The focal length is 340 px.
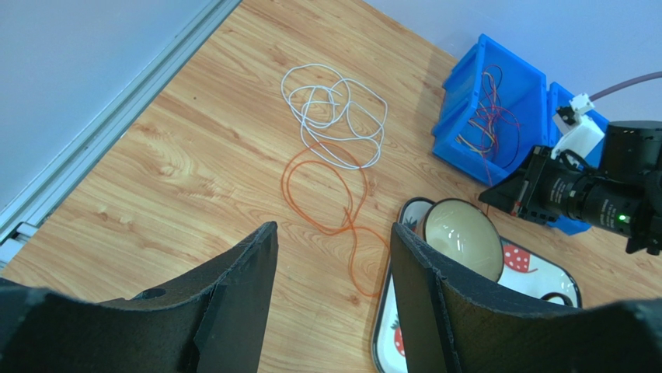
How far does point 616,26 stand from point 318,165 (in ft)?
1.98

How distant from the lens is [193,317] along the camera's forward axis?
60mm

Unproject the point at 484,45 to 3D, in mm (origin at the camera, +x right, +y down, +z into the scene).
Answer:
(264, -257, 593)

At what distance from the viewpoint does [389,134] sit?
57.2 centimetres

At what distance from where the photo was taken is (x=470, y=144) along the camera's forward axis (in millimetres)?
635

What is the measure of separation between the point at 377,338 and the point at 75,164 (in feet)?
1.33

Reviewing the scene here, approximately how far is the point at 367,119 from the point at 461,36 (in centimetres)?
32.5

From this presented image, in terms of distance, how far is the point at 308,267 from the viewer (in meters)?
0.42

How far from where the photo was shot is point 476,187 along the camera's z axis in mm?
598

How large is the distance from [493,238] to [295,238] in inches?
10.89

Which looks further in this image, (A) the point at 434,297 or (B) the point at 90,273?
(B) the point at 90,273

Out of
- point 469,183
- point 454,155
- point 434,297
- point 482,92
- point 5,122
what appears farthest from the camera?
point 482,92

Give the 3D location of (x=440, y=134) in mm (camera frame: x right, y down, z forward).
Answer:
(178, -93, 570)

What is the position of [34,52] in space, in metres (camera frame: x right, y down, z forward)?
(-0.282, -0.128, 0.310)

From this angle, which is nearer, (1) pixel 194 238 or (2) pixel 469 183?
(1) pixel 194 238

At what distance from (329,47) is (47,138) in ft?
1.44

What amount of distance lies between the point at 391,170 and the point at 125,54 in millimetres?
404

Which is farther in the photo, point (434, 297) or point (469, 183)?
point (469, 183)

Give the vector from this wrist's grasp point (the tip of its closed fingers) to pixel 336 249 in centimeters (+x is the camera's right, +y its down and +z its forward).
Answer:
(0.1, 6.1, 29.8)

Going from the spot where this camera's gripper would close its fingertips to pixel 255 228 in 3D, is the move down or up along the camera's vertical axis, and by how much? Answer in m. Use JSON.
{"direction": "down", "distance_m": 0.030}

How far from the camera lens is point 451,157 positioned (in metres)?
0.55

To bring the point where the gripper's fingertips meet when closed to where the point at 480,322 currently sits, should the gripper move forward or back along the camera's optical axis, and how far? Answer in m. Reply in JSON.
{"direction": "back", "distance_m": 0.092}

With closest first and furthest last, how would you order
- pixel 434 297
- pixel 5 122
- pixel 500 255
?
pixel 434 297
pixel 5 122
pixel 500 255

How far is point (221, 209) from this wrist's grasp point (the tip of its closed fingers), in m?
0.30

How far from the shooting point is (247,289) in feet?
0.31

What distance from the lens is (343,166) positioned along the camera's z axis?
503 mm

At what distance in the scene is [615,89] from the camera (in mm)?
577
